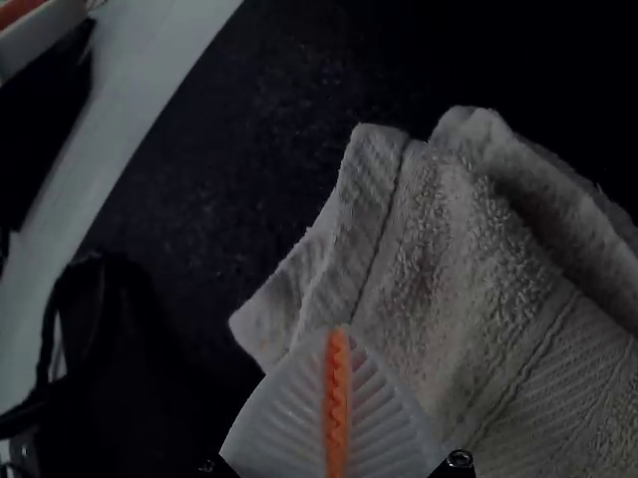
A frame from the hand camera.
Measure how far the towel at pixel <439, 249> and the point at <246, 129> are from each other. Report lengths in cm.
It comes to 17.3 centimetres.

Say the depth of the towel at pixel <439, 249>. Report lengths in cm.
Maybe 15.7 centimetres.

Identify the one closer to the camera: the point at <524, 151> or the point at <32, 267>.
The point at <524, 151> is closer to the camera.

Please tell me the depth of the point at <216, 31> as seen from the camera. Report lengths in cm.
Maybe 37.2 centimetres.

